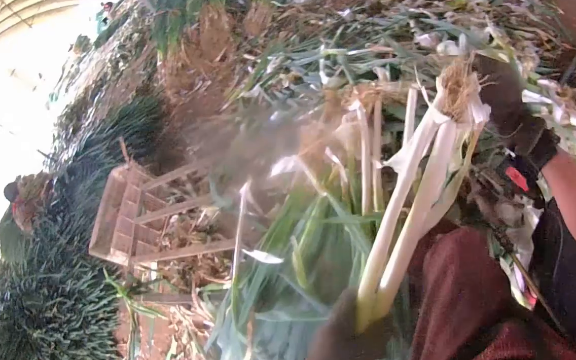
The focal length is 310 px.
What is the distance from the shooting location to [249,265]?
2.543 feet

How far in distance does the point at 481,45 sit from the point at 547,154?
0.692 metres

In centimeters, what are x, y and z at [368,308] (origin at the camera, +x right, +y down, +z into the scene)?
(8.1, 13.7, 30.0)

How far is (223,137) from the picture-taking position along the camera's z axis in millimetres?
1557

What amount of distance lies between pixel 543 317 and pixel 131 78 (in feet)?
12.454

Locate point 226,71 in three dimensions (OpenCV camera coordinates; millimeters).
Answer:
(-421, -700, 1937)

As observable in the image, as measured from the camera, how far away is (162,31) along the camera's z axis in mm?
2000

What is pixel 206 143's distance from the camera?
5.358 feet

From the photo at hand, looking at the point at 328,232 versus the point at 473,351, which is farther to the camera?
the point at 328,232

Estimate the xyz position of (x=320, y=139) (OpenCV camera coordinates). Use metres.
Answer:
(0.083, -0.105, 0.797)

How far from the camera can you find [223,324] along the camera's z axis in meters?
0.777

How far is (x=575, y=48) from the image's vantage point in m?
0.824

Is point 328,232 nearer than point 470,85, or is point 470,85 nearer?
point 470,85

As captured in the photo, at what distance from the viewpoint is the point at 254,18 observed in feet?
6.194

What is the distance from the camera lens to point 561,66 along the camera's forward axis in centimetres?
82.3

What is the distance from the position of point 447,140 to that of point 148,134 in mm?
2019

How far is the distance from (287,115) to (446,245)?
888mm

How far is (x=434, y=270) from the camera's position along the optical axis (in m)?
0.488

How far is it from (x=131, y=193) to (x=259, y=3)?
147.8cm

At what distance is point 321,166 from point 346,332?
51.3 cm
